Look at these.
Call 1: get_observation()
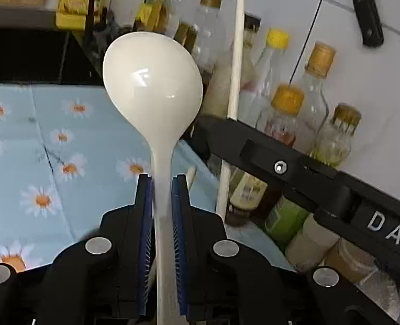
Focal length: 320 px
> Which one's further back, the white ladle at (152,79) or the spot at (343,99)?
Farther: the spot at (343,99)
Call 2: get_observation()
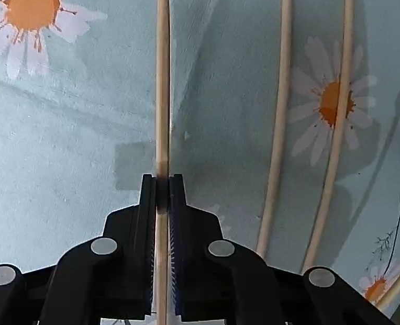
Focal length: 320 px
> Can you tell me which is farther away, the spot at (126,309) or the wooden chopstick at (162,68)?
The wooden chopstick at (162,68) lies farther out.
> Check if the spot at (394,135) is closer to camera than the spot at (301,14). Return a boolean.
false
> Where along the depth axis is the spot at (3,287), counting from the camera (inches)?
Estimated at 2.5 in.
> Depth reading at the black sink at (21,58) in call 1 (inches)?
Close to 33.2 in.
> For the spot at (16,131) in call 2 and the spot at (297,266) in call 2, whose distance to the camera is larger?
I think the spot at (297,266) in call 2.
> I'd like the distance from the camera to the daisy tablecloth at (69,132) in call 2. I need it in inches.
Maybe 5.1 in.
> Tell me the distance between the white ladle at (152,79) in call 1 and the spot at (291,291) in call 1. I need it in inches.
Roughly 3.5 in in a straight line.
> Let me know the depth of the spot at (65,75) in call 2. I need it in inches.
I'd estimate 4.9 in.
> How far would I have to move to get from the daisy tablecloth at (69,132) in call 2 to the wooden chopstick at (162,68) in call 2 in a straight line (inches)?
About 1.9 in apart.
